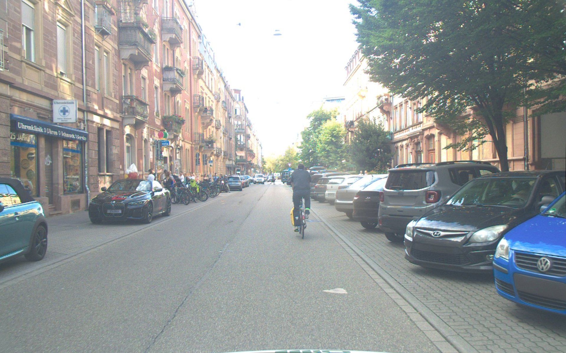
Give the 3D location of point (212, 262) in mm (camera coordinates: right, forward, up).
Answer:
(-1341, 8465, -1515)

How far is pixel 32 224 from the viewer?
8031mm

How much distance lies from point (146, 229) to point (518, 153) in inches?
718

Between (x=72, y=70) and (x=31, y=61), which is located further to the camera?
(x=72, y=70)

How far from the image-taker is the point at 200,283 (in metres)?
6.90

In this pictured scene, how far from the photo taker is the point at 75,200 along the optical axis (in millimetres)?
18934

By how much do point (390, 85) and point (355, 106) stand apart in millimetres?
51848

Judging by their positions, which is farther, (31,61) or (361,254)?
(31,61)

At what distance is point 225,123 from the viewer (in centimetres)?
7579

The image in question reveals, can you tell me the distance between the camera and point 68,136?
59.7 ft

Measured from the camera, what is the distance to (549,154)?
21959 mm

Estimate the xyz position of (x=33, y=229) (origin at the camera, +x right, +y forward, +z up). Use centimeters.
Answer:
(-432, 809, -91)

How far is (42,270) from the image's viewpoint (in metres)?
7.73

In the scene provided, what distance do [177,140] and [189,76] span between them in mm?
10622

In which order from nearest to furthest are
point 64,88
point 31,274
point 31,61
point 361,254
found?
1. point 31,274
2. point 361,254
3. point 31,61
4. point 64,88

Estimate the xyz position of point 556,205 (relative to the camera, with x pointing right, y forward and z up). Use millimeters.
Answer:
(3204, 5674, -366)

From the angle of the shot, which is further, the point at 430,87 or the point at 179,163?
the point at 179,163

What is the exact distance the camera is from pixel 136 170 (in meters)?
24.3

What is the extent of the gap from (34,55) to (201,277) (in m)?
12.9

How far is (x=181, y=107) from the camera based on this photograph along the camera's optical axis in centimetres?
4129

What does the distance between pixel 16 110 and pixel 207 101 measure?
141ft

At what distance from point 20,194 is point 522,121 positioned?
2163 cm

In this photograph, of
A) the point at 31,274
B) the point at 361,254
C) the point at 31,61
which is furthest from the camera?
the point at 31,61
